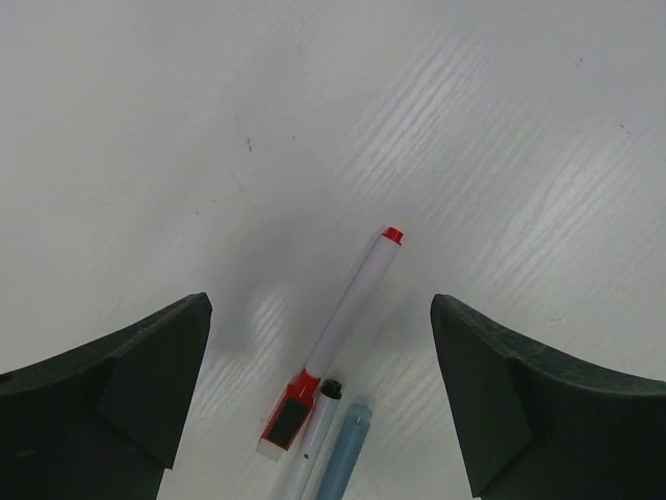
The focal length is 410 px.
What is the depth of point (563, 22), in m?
0.17
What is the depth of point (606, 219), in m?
0.18
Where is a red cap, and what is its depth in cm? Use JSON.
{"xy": [391, 233], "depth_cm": 17.4}
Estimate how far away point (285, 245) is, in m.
0.18
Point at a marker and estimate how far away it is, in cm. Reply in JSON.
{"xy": [292, 410], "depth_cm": 17.4}
